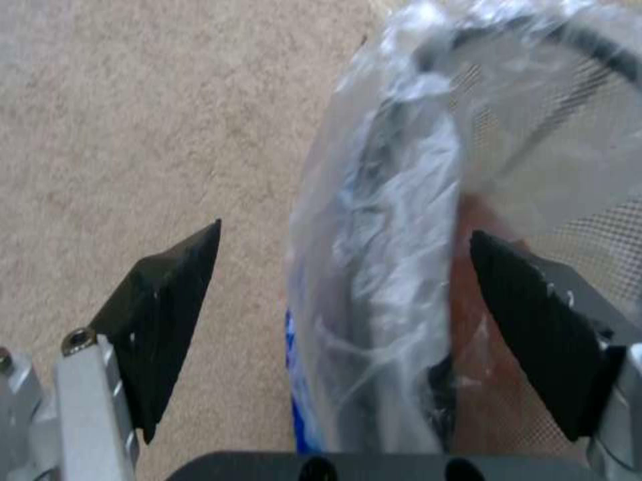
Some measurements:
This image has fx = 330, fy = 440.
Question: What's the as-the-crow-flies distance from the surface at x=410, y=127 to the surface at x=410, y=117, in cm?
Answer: Roughly 0.3 centimetres

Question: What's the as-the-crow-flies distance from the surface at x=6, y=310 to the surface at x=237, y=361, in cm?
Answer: Roughly 19.8 centimetres

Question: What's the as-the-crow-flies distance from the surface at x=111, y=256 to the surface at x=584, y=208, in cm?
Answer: Roughly 38.2 centimetres

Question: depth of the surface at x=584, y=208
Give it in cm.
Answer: Roughly 19.8 centimetres

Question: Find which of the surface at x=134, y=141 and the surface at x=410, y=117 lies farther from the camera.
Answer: The surface at x=134, y=141

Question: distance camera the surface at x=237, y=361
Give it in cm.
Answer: Roughly 31.9 centimetres

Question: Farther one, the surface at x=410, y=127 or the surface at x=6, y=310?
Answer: The surface at x=6, y=310

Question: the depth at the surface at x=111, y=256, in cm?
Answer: Roughly 31.3 centimetres

